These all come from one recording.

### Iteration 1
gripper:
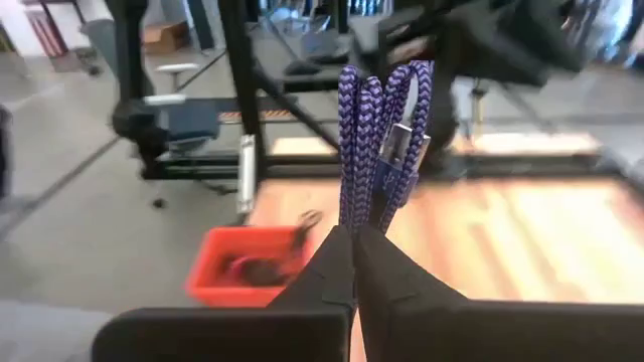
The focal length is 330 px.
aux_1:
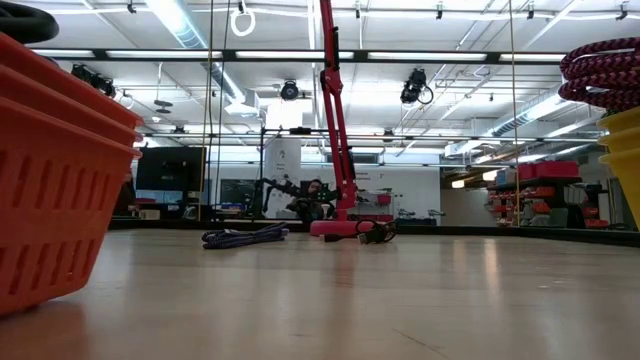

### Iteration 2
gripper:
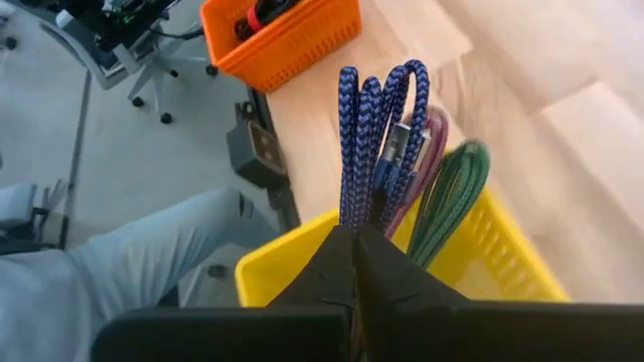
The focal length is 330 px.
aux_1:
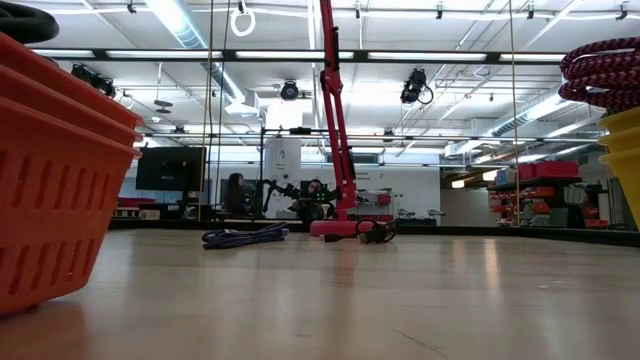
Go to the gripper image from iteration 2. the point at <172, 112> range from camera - 1.9 m
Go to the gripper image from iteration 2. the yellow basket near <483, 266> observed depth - 0.2 m
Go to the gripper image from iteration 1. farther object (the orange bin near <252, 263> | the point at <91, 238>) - The point at <91, 238>
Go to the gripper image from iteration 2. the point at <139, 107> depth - 2.1 m
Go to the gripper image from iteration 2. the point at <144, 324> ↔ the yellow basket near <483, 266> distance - 0.2 m
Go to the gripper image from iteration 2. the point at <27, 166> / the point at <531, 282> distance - 3.3 m
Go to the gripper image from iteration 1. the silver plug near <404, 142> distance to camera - 0.1 m
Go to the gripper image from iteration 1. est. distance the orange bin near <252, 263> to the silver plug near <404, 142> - 0.4 m
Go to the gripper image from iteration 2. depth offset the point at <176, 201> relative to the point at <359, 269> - 1.6 m
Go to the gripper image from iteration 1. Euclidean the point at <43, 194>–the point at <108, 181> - 0.4 m
